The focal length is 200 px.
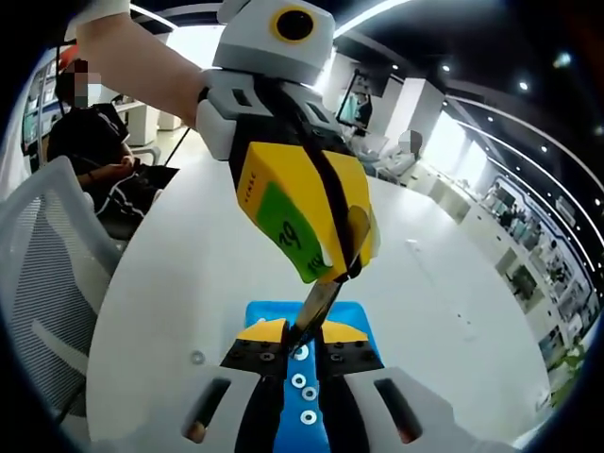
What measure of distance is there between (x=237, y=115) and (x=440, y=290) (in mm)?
451

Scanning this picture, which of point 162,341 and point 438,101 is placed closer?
point 162,341

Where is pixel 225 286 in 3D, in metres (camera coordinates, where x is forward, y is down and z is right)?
(0.226, 0.067, -0.096)

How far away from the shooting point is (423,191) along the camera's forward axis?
2671 mm

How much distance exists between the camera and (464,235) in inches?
27.71

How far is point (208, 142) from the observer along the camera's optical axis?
0.075 meters

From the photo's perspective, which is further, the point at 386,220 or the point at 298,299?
the point at 386,220

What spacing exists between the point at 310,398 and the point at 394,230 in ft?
1.466

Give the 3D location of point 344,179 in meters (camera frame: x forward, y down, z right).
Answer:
(0.072, -0.020, 0.016)

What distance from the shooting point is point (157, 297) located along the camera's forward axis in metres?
0.177

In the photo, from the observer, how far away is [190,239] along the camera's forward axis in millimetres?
265

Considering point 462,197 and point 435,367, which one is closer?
point 435,367

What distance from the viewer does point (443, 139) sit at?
3.454 m

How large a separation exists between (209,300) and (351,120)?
6.231 feet

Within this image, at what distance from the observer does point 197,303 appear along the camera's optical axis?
19.4 centimetres

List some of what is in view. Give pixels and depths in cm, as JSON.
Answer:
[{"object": "tweezers", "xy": [320, 298], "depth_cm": 7.5}]

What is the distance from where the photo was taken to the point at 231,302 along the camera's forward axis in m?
0.211

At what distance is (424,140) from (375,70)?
9.740 ft
